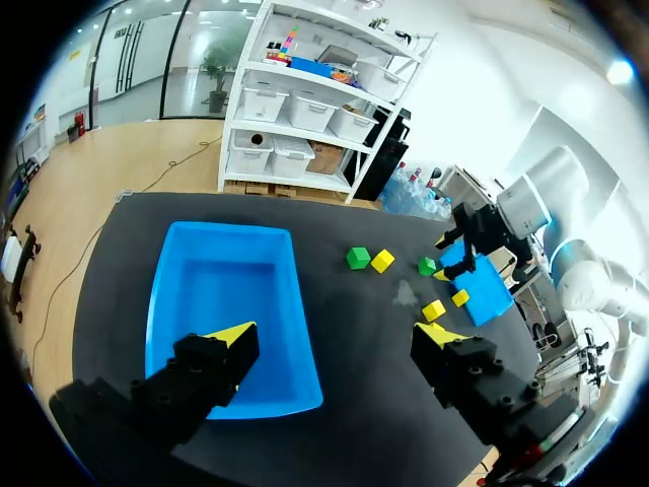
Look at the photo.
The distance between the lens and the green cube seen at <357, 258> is 38.1 centimeters.
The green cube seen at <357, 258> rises 2.7 centimeters from the table.
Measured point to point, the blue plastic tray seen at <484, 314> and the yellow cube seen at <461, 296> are 7.8 centimeters apart.
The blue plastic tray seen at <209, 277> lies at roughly 26.7 centimeters from the camera.
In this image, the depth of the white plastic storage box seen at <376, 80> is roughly 110.2 centimeters.
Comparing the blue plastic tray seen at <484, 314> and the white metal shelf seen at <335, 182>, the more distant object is the white metal shelf.
